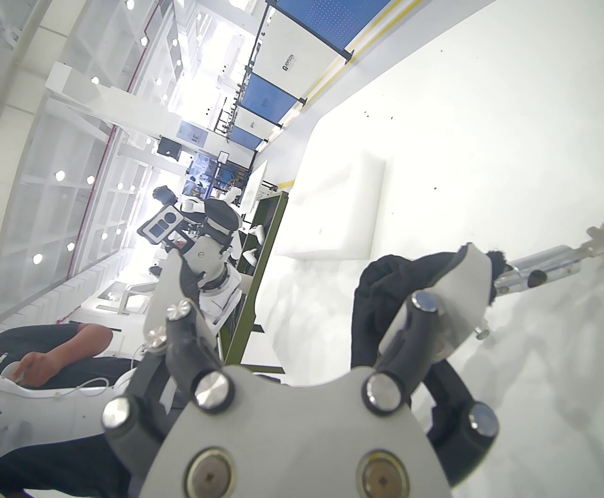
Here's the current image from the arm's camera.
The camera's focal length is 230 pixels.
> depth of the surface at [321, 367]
33 cm
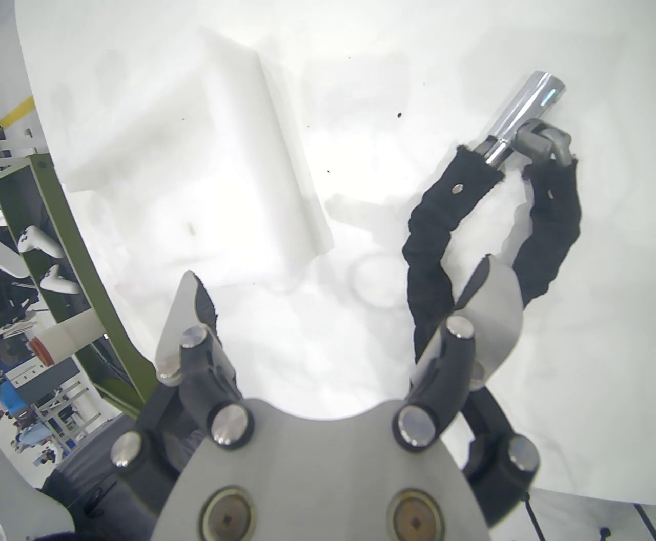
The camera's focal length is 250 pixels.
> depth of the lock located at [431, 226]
15 cm
